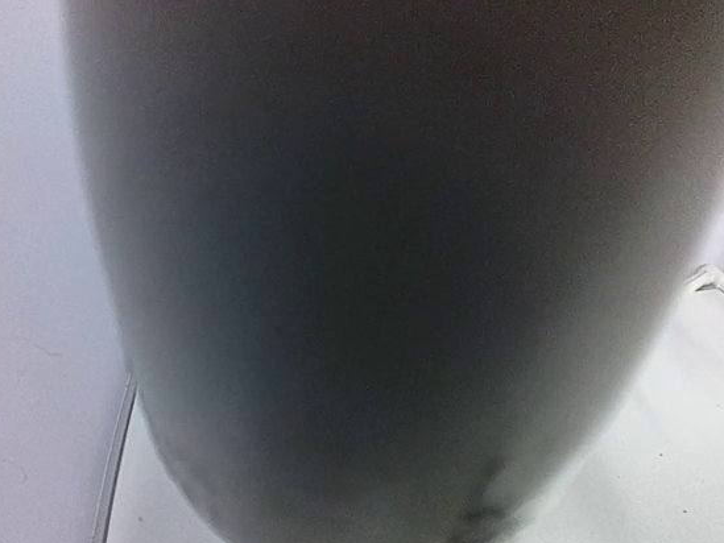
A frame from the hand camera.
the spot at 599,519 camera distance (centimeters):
34.4
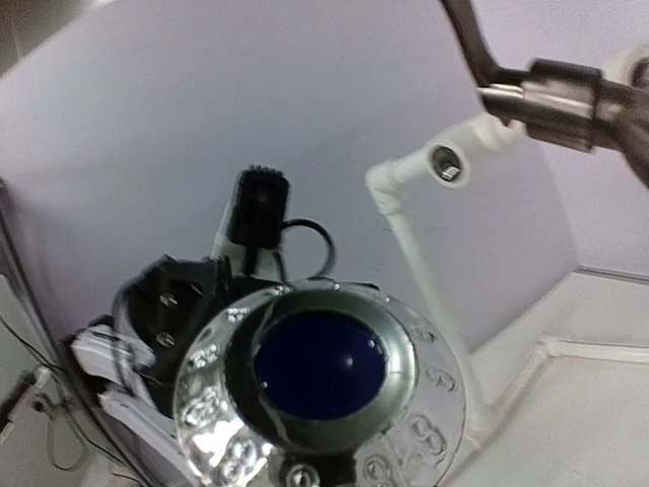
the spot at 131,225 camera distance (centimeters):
53.5
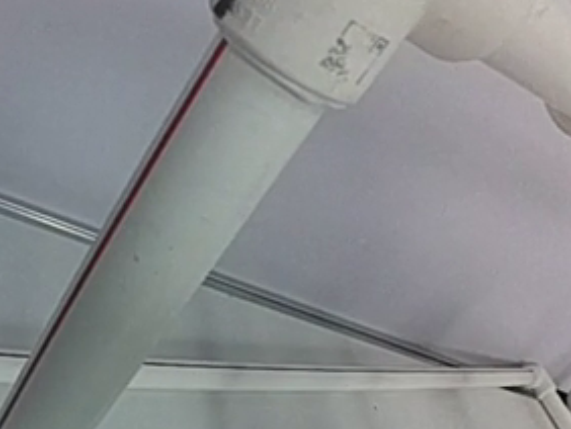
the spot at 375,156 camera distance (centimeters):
68.4
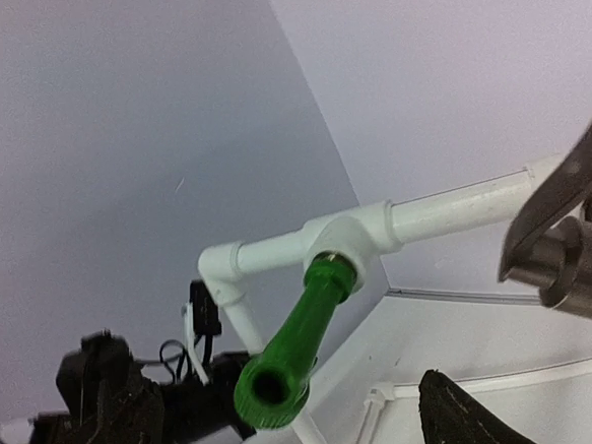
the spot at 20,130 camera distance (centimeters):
39.4
